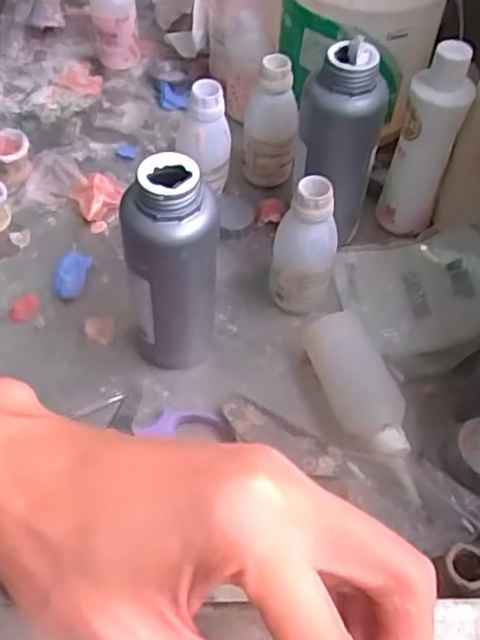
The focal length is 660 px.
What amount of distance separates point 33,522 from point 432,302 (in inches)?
18.55

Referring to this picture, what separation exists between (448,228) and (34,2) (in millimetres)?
588

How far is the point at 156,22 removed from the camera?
2.898 feet

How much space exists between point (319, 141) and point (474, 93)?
5.26 inches

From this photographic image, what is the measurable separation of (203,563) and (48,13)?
2.663 ft

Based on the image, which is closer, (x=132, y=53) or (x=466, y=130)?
(x=466, y=130)

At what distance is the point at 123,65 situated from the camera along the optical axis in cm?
77.7

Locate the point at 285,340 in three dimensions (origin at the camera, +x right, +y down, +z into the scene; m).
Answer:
(0.040, 0.017, 0.584)

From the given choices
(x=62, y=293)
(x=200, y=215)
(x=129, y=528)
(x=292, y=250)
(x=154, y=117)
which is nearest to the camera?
(x=129, y=528)

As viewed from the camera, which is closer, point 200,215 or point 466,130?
point 200,215

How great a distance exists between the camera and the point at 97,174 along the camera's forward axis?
0.65 metres

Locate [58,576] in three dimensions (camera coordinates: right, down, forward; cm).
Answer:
(-4.8, 6.8, 17.8)

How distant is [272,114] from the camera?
62.0 centimetres

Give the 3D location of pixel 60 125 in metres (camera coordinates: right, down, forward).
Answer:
(-0.201, -0.219, 0.732)

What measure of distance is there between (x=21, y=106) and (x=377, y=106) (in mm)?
437

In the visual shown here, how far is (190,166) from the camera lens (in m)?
0.42

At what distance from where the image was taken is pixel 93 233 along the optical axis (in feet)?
2.09

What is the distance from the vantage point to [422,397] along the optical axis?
1.816 ft

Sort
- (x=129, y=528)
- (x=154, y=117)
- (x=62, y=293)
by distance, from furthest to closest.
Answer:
(x=154, y=117) → (x=62, y=293) → (x=129, y=528)

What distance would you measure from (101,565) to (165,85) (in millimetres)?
685

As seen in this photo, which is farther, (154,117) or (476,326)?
(154,117)

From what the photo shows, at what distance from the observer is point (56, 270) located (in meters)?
0.59

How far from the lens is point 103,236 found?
0.63 m
